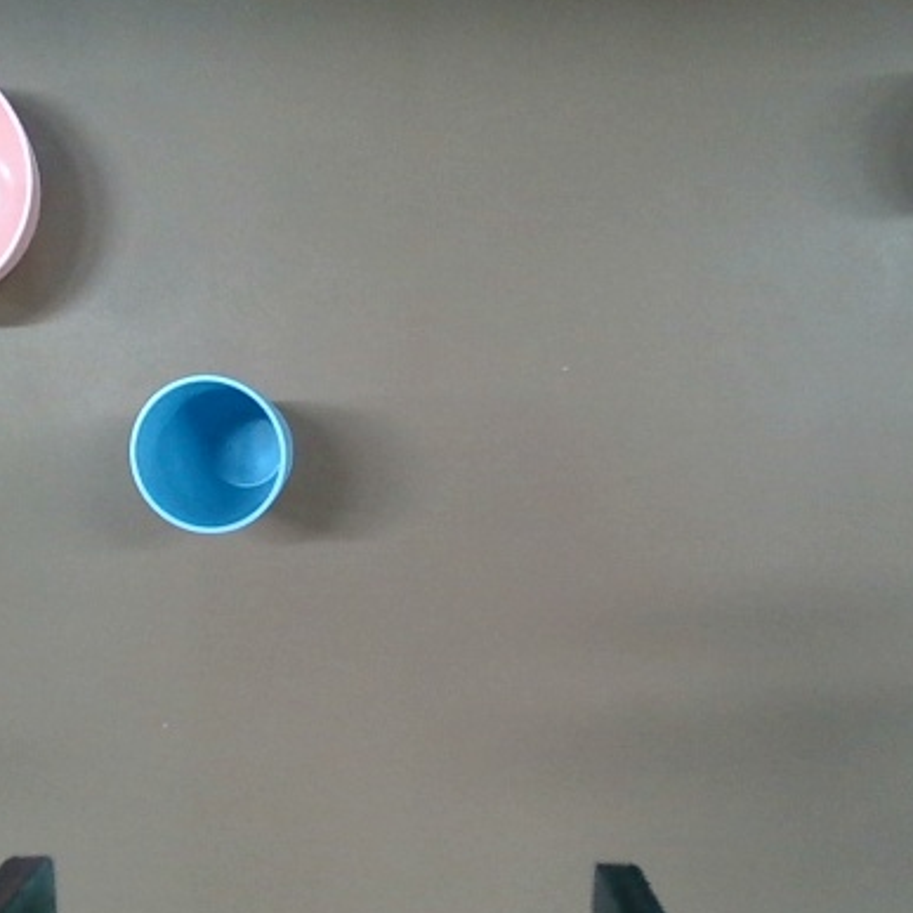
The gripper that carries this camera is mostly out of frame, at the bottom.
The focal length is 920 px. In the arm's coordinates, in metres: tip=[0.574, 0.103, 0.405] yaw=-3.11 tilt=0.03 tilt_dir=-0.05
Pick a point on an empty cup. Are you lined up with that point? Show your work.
Empty cup: at (211, 456)
Where the gripper would land: (391, 574)
Offset right in the picture ≈ -0.109 m
Offset up in the picture ≈ 0.074 m
Picture right, in the arm's axes = (cos(yaw), sin(yaw)) = (cos(-3.11), sin(-3.11)) = (-1.000, -0.032)
Picture up, in the arm's axes = (-sin(yaw), cos(yaw)) = (0.032, -1.000)
Move = offset right · picture right + offset up · picture up = -0.109 · (-1.000, -0.032) + 0.074 · (0.032, -1.000) = (0.111, -0.071) m
Target = tip + move = (0.574, 0.103) + (0.111, -0.071) = (0.685, 0.032) m
Distance to move = √(0.111² + (-0.071)²) = 0.132 m
Lined up (within 0.02 m)? 0.132 ≥ 0.02, so no
